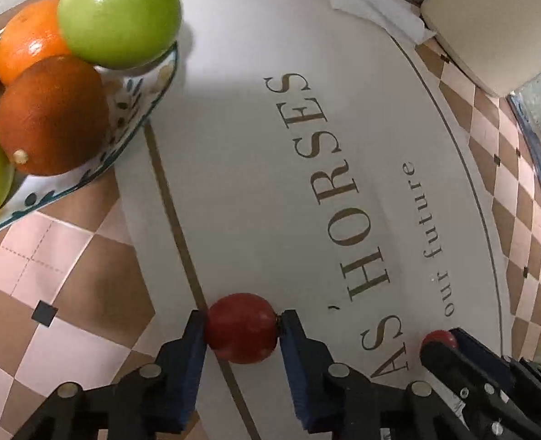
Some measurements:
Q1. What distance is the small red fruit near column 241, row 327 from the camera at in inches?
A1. Approx. 4.1 inches.

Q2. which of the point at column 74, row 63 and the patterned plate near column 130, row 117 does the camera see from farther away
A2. The patterned plate near column 130, row 117.

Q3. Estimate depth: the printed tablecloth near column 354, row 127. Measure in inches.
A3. Approx. 6.6 inches.

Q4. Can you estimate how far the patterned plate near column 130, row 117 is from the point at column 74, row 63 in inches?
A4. Approx. 1.6 inches.

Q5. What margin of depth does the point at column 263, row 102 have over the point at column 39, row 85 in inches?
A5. Approx. 3.5 inches.

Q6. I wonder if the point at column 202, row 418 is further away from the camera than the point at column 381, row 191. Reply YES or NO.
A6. NO.

